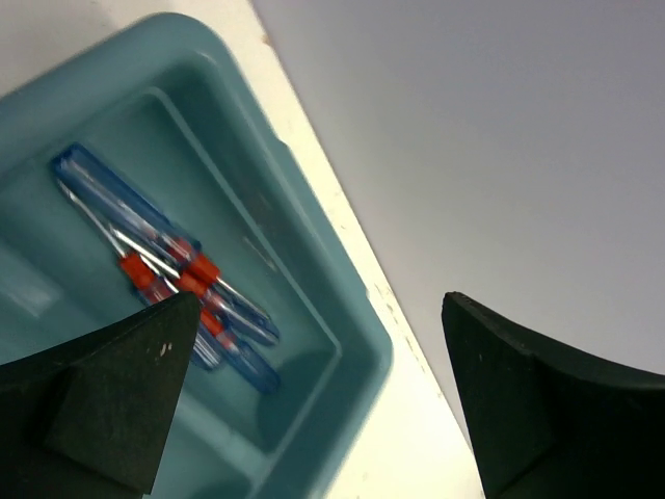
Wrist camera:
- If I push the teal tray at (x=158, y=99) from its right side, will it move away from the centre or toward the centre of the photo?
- Away from the centre.
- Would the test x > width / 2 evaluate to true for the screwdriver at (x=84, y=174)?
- No.
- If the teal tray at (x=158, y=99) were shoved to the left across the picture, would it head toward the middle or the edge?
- The edge.
